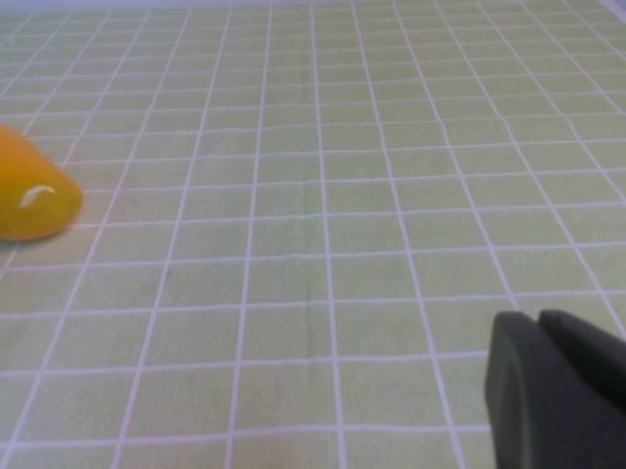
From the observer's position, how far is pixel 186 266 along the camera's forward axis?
1.232 feet

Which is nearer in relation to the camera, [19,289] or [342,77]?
[19,289]

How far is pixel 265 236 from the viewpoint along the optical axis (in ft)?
1.307

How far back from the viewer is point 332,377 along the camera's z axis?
306 millimetres

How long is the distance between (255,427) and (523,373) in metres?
0.211

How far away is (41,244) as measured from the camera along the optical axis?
0.393 meters

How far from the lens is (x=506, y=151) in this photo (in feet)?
1.584

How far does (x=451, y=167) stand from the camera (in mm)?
465

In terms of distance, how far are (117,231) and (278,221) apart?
0.110 metres

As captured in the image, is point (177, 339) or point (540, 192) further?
point (540, 192)

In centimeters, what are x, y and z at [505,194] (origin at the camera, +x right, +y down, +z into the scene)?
(14.7, -3.4, 43.5)

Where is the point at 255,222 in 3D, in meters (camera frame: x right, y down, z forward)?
(-0.034, -0.013, 0.411)

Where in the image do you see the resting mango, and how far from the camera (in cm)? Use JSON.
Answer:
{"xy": [33, 200], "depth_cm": 35.5}

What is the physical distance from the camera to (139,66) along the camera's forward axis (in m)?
0.622

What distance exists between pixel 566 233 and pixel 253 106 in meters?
0.296

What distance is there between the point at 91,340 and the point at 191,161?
189 millimetres

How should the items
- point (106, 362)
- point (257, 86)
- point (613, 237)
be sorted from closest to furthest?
point (106, 362) → point (613, 237) → point (257, 86)

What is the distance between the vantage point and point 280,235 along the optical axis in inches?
15.67
